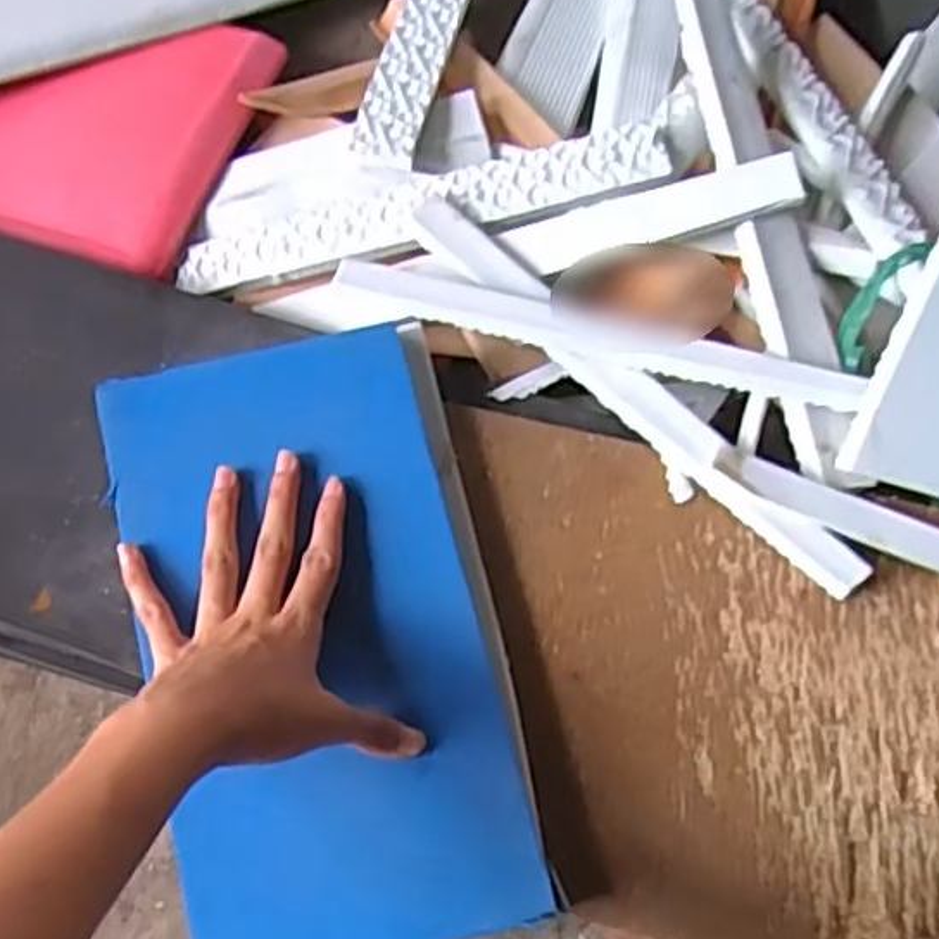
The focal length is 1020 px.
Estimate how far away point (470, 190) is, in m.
0.54
